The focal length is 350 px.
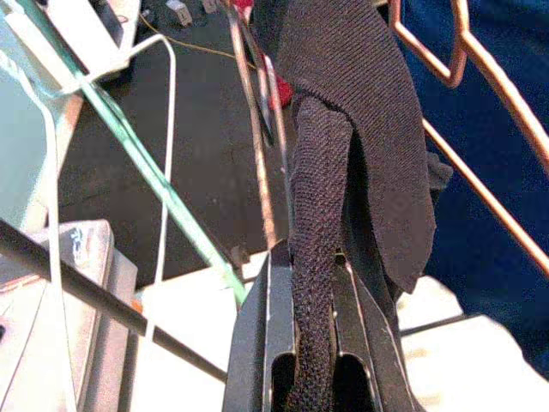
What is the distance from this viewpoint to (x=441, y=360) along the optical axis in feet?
2.58

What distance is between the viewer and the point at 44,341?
68.1cm

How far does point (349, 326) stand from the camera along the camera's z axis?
69 mm

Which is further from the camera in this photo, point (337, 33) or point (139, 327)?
point (139, 327)

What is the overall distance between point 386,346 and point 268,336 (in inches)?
0.89

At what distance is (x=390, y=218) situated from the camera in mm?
124

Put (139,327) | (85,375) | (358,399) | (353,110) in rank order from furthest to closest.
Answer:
(85,375)
(139,327)
(353,110)
(358,399)

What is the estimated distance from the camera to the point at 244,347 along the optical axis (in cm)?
6.6

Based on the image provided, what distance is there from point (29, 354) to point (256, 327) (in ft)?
2.65

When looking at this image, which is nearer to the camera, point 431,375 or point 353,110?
point 353,110

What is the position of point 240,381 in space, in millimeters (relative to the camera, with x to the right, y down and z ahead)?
(-6, 31, 61)

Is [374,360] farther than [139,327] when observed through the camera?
No

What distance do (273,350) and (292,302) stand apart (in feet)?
0.04

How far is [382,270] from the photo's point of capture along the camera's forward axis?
0.14 m

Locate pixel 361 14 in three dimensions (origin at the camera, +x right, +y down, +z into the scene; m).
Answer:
(0.024, -0.053, 0.098)

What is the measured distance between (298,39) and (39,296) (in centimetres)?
84.5

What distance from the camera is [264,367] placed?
0.06 m

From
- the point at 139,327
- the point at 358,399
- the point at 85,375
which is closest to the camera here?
the point at 358,399

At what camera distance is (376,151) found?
0.10 metres

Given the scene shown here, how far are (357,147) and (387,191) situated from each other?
0.082 feet

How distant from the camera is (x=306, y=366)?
0.07 metres

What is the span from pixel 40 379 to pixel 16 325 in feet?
0.45

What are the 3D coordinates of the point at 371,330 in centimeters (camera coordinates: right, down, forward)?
(1.8, 2.5, 6.8)
